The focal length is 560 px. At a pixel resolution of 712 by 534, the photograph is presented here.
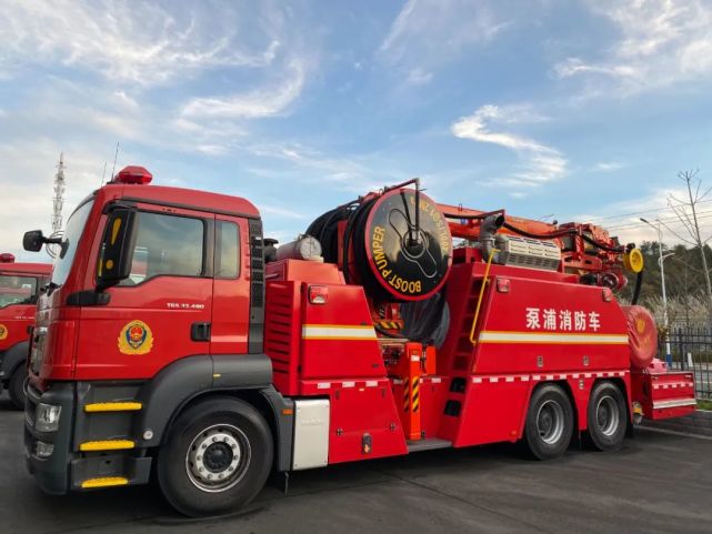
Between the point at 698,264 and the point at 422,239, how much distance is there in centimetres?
4164

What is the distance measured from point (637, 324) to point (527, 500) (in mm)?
4412

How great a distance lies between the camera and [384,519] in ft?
15.9

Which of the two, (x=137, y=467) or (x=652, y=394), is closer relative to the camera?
(x=137, y=467)

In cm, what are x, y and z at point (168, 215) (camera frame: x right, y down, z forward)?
(-163, -44, 491)

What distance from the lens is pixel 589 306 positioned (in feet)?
26.2

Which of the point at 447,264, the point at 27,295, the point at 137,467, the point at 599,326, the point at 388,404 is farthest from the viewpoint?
the point at 27,295

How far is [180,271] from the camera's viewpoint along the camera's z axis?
16.0 feet

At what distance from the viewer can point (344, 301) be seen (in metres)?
5.64

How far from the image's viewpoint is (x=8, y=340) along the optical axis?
415 inches

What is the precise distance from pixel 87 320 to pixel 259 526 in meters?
2.15

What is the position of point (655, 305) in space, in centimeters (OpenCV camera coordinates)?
(1378, 179, 2592)

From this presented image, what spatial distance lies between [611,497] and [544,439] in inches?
71.1

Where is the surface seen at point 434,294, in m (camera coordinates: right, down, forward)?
(1.00, 0.35, 7.18)

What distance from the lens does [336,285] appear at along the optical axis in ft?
18.5

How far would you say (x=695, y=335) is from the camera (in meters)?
10.8

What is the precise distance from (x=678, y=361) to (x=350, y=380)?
13.6 meters

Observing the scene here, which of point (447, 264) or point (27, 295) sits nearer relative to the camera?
point (447, 264)

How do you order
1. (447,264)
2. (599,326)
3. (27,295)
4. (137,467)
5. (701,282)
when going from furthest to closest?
(701,282)
(27,295)
(599,326)
(447,264)
(137,467)

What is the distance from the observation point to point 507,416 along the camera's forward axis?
6.89 metres

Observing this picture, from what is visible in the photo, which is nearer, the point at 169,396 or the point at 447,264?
the point at 169,396

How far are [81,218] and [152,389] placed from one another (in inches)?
65.6

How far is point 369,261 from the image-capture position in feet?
20.4
